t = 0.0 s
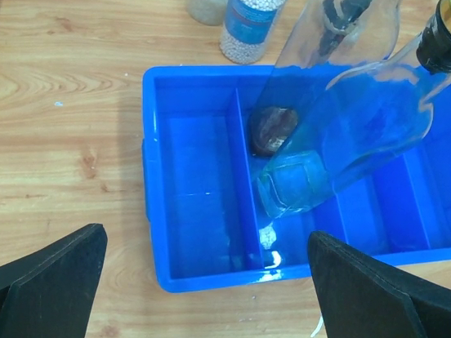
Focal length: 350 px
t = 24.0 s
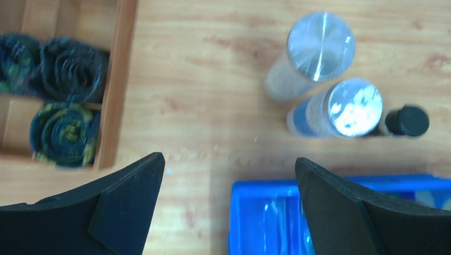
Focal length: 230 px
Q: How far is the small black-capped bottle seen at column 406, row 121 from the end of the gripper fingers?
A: approximately 9.9 in
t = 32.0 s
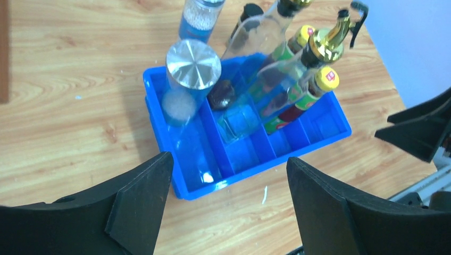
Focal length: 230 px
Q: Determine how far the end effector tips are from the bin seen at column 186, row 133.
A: approximately 10.8 in
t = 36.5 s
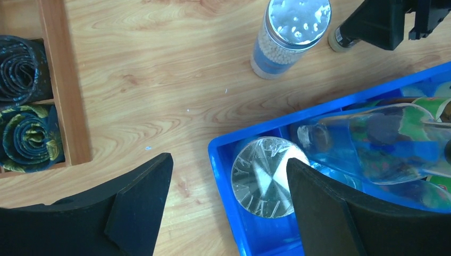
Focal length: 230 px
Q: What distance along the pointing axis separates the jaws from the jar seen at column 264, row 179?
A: approximately 0.4 in
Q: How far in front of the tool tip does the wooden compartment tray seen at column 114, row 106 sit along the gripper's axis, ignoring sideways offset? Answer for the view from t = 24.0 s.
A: approximately 6.3 in
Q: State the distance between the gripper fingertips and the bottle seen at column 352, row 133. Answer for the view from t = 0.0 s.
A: approximately 4.7 in
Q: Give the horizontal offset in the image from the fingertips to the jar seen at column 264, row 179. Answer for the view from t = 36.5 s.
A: 1.2 in to the right
